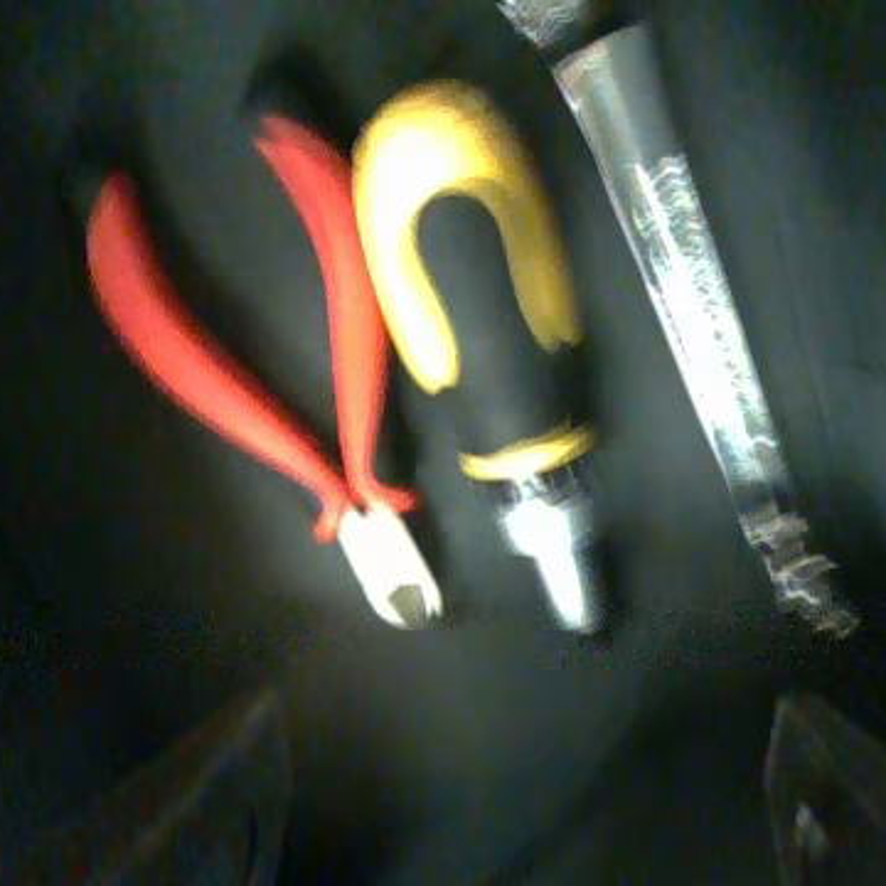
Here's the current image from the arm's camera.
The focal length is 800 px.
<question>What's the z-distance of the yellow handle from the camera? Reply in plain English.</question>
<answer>Its depth is about 5.1 in.</answer>
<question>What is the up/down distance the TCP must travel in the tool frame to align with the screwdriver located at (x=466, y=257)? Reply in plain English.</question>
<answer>Move 1.7 in up.</answer>
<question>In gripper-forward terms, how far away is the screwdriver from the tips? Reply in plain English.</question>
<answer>Close to 2.5 in.</answer>
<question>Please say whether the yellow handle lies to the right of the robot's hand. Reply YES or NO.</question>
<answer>NO.</answer>
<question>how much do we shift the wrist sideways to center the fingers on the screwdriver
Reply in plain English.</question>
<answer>0.4 in left, approximately.</answer>
